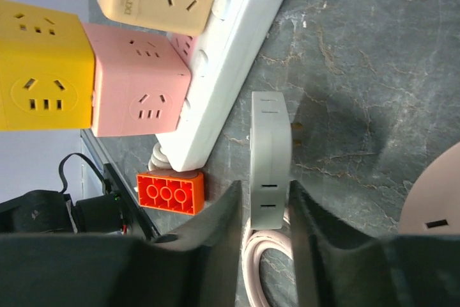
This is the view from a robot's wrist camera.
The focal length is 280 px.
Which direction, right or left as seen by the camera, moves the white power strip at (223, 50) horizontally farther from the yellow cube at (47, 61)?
Right.
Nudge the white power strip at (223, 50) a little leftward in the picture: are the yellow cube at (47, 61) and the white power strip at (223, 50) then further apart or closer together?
Closer together.
